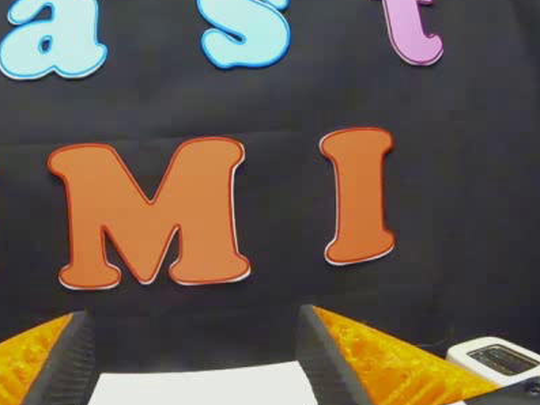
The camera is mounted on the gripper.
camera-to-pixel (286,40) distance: 81 cm
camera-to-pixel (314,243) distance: 83 cm
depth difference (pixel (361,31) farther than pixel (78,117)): 13 cm
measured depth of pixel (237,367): 83 cm
